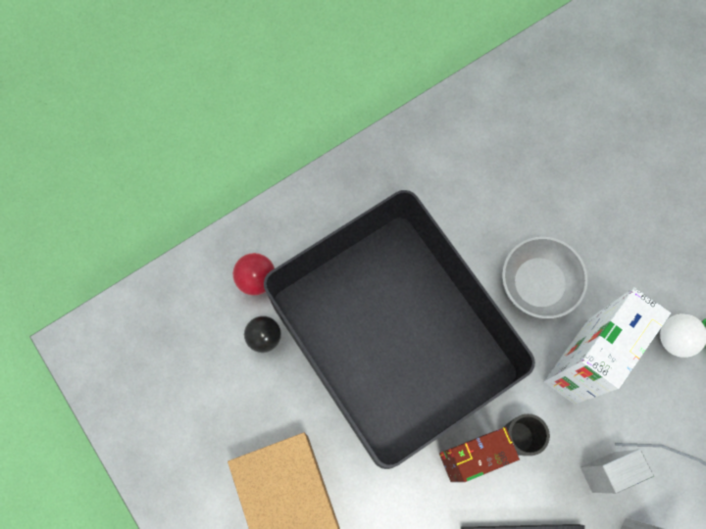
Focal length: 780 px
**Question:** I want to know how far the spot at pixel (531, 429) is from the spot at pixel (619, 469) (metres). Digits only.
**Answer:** 0.109

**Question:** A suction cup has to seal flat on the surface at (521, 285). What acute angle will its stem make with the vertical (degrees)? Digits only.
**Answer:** 2

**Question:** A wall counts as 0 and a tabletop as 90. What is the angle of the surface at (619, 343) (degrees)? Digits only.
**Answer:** 90

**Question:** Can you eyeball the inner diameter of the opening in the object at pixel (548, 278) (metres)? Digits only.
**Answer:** 0.093

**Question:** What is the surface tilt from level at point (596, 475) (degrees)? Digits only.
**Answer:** 90

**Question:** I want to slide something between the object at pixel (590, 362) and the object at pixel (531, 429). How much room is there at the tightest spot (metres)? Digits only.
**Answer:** 0.050

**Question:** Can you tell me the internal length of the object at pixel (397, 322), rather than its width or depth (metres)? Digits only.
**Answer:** 0.240

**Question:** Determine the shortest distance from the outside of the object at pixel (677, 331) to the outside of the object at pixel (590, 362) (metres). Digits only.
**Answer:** 0.042

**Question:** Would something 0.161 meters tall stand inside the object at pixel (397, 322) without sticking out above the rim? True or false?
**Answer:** False

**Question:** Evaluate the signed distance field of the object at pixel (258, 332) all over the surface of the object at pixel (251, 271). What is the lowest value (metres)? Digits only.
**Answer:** 0.026

